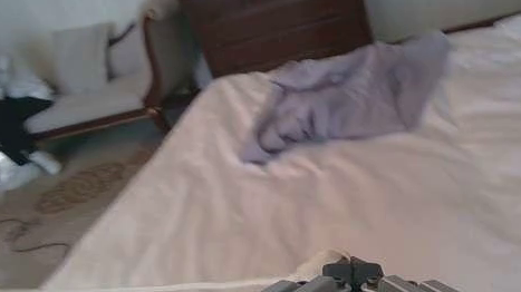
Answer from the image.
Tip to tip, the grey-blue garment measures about 0.484 m.
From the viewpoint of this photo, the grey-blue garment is 0.992 m away.
